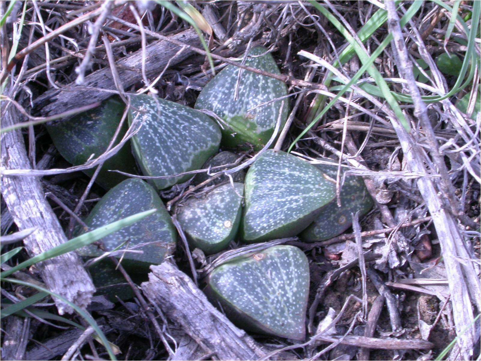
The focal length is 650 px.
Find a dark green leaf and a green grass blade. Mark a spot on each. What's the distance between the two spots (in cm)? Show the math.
Dark green leaf: at (264, 290), depth ≈ 13.1 cm
Green grass blade: at (350, 53), depth ≈ 14.3 cm
Gap in the image plane ≈ 5.3 cm
Depth gap = 14.3 - 13.1 = 1.2 cm
Straight-line distance = sqrt(gap in the image plane^2 + depth gap^2) = sqrt(5.3^2 + 1.2^2) = 5.4 cm
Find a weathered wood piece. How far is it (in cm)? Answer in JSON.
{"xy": [126, 76], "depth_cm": 15.0}
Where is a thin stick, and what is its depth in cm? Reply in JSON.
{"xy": [224, 59], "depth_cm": 14.4}
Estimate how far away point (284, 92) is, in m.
0.149
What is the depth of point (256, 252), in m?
0.138
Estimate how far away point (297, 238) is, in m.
0.145
